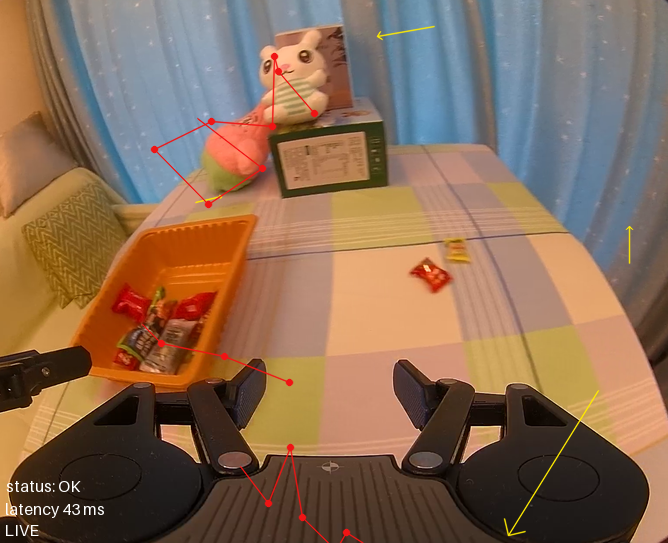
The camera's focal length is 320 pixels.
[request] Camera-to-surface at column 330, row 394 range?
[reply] I'd estimate 11.9 inches.
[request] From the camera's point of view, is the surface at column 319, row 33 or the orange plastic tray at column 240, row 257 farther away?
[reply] The surface at column 319, row 33 lies farther out.
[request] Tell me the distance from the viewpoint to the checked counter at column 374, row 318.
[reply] Looks like 14.5 inches.
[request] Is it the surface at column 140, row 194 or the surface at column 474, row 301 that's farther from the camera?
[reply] The surface at column 140, row 194.
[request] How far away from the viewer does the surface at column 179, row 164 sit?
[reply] 45.4 inches or so.
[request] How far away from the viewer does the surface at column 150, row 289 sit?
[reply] That's 18.0 inches.
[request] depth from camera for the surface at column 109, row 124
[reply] It's roughly 41.3 inches from the lens.
